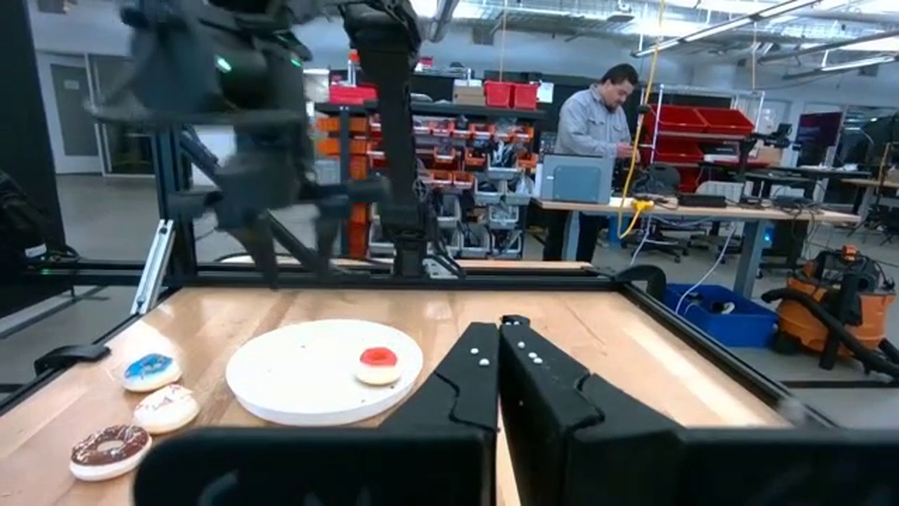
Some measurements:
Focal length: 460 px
<question>If the camera were pointing due south, would the chocolate-sprinkled donut at (127, 435) be west or east of the tiny red donut at (379, 357)?</question>
<answer>east</answer>
<question>With left and right reversed by mistake, which of the chocolate-sprinkled donut at (127, 435) or the tiny red donut at (379, 357) would be picked as 'the one on the left'?</question>
<answer>the tiny red donut</answer>
